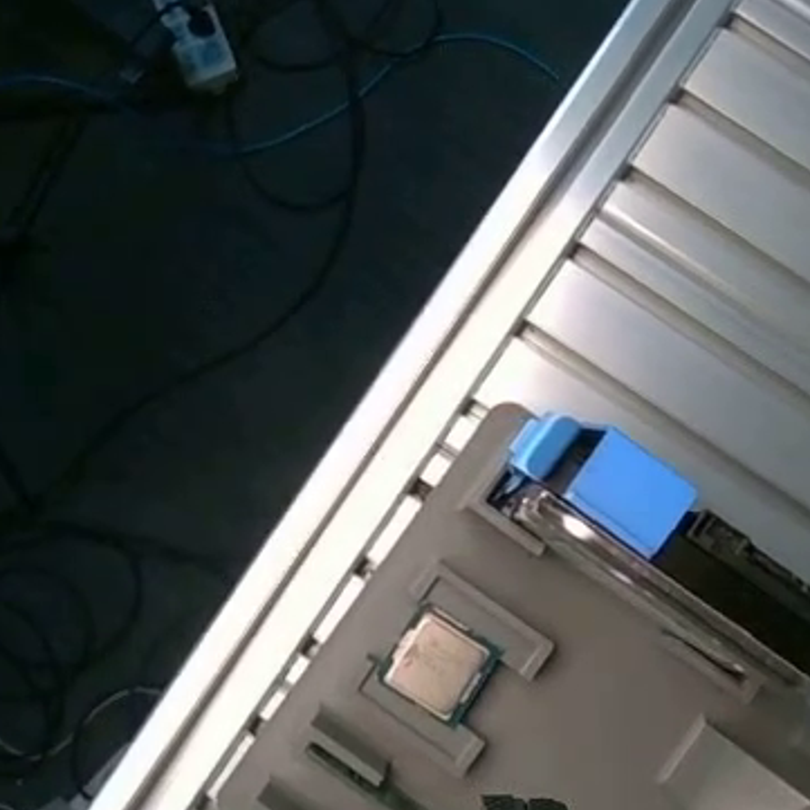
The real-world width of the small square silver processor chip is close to 0.036 meters.
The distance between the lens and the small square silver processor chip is 0.350 meters.
